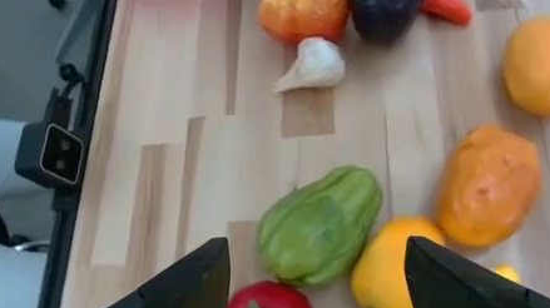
Need the left-right offset of the green pepper at <321, 225> wrt the fingertips. (in millimeters)
-> right by 16 millimeters
how far is the green pepper at <321, 225> in front of gripper along the direction its pointing
(A) 235 millimeters
(B) 147 millimeters
-> (B) 147 millimeters
